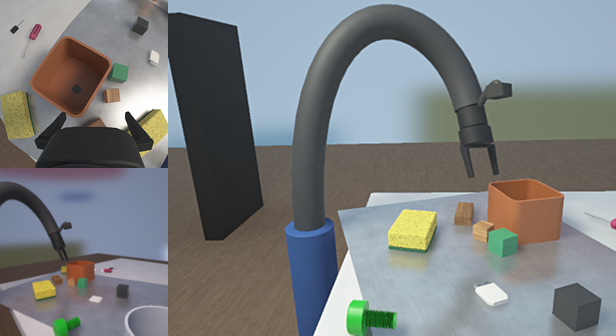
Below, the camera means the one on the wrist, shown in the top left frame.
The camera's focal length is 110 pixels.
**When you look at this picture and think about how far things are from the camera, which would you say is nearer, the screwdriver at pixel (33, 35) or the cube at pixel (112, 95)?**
cube

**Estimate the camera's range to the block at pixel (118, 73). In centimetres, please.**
21.4

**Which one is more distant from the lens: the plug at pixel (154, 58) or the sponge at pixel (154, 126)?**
plug

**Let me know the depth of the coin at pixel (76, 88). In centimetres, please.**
23.4

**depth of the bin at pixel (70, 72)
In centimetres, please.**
24.3

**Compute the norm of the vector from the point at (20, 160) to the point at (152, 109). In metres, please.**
1.273

